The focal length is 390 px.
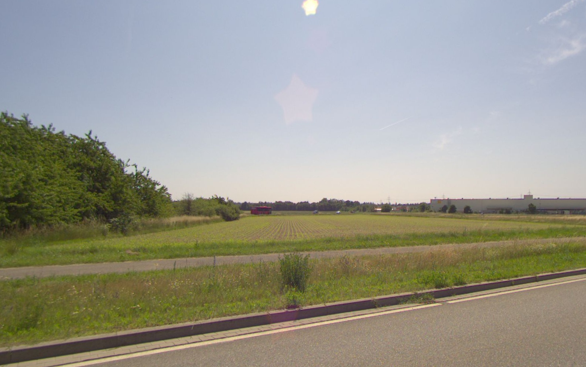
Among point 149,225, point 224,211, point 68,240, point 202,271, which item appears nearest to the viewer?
point 202,271

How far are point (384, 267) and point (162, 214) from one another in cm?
3888

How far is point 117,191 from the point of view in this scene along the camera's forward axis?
30313mm

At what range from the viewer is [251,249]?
49.1 feet

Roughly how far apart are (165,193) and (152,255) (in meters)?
29.4

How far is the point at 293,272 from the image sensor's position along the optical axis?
24.4 ft

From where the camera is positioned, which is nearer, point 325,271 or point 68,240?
point 325,271

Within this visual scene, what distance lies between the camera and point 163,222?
39.2 metres

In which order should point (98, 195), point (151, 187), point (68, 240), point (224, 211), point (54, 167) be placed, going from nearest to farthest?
point (68, 240) → point (54, 167) → point (98, 195) → point (151, 187) → point (224, 211)

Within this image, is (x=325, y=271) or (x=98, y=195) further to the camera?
(x=98, y=195)

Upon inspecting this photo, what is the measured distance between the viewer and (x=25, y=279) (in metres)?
9.01

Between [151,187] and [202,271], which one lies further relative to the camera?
[151,187]

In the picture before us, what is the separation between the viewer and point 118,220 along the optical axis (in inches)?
1156

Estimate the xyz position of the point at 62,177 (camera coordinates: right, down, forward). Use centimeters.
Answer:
(-1499, -36, 2607)

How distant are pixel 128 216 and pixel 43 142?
24.8 feet

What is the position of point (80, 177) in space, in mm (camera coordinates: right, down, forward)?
(-16477, -433, 31052)

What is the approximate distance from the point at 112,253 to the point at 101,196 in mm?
16624

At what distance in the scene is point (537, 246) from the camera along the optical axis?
1307 cm

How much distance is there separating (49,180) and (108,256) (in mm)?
11996

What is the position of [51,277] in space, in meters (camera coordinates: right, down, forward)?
(-5.68, 2.13, 9.34)

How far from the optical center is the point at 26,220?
815 inches

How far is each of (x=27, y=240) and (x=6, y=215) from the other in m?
1.91

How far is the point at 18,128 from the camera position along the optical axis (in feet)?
93.7
